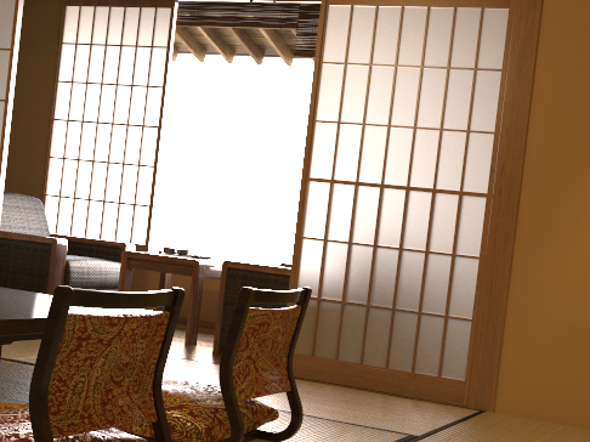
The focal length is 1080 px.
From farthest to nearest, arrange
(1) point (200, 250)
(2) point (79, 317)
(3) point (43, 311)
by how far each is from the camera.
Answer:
(1) point (200, 250) → (3) point (43, 311) → (2) point (79, 317)

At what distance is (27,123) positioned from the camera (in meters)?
8.26

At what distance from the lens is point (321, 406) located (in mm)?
4578

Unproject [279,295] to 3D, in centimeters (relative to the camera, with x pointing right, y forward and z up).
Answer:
(-5, 342, -24)

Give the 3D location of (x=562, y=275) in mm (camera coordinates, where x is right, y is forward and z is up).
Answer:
(1214, 4868, -246)

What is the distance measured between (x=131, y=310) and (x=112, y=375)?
4.91ft

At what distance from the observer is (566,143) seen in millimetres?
4895

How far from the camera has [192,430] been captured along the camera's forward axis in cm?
327

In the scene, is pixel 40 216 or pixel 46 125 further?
pixel 46 125

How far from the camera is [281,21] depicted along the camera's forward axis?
7476mm

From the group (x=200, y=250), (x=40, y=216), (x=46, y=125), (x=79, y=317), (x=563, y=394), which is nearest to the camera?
(x=79, y=317)

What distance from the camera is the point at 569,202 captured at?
4.87 m

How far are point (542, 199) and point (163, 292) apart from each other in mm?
2615

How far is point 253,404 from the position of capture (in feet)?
12.0

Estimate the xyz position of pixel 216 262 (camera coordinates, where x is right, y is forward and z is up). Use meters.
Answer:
(-0.47, 6.47, -0.25)

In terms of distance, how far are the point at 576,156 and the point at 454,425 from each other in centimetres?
136

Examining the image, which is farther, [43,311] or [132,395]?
[43,311]

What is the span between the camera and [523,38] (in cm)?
499

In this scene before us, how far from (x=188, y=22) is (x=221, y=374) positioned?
193 inches

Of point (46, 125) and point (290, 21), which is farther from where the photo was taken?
point (46, 125)

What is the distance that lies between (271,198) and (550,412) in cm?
947

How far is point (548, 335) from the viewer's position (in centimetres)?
488

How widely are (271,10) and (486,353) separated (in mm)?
3442
